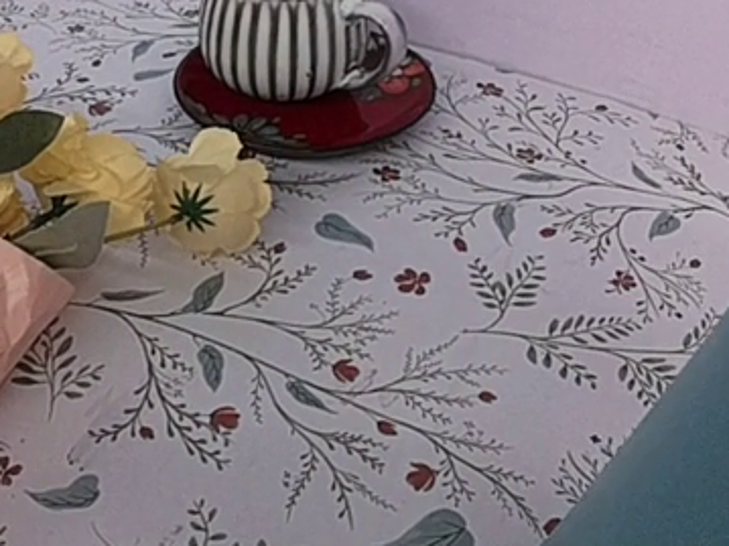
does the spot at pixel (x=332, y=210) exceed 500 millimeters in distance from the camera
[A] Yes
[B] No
[B] No
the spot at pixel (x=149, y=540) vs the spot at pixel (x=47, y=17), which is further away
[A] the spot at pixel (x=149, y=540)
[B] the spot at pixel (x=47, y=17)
[B] the spot at pixel (x=47, y=17)
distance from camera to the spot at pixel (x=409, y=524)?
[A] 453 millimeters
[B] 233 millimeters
[B] 233 millimeters
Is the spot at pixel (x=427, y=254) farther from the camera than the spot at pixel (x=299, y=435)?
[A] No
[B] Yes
[B] Yes
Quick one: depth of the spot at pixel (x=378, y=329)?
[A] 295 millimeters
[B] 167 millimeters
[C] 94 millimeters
[A] 295 millimeters
